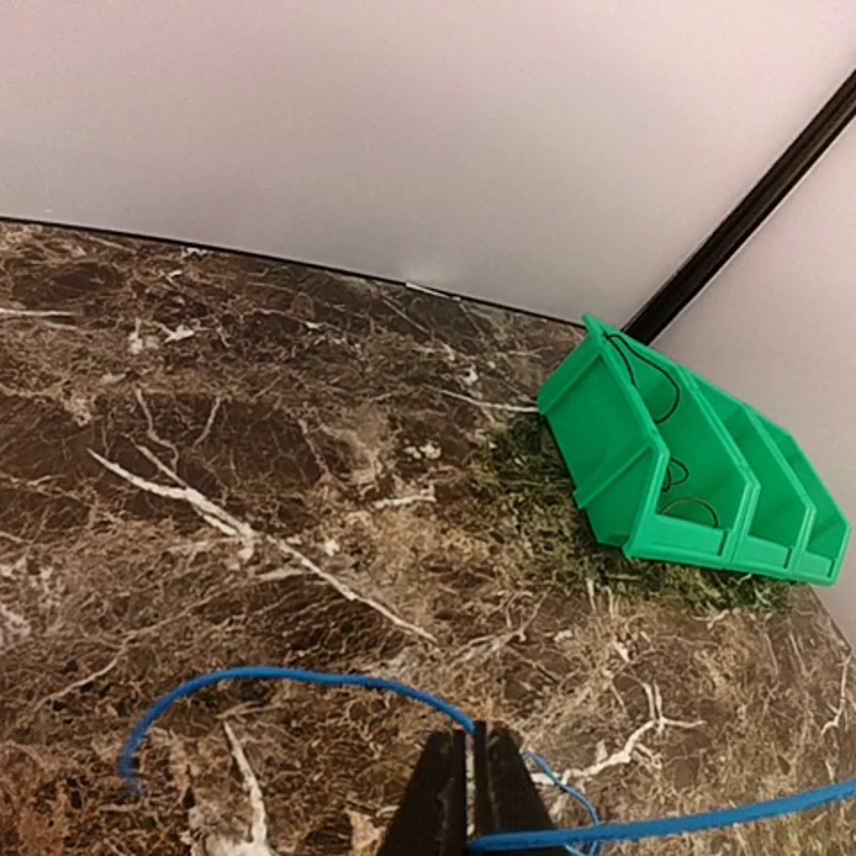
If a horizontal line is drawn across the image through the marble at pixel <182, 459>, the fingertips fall below it.
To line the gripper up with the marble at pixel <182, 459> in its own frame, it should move 12.4cm to the left and 2.7cm down.
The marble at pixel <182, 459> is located 20.5cm from the end effector's fingertips.
